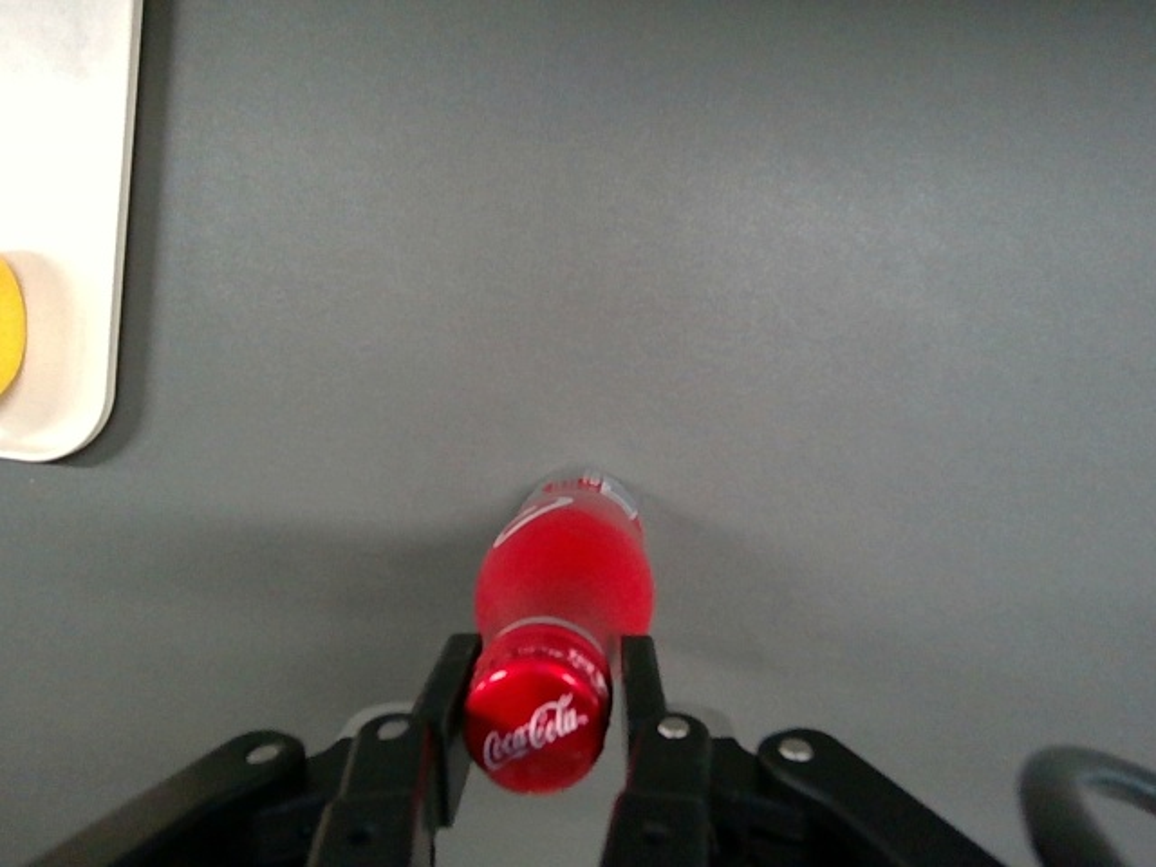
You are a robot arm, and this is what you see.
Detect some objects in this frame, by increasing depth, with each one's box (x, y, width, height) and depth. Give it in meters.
yellow object: [0, 258, 27, 136]; 0.298 m
white tray: [0, 0, 143, 461]; 0.301 m

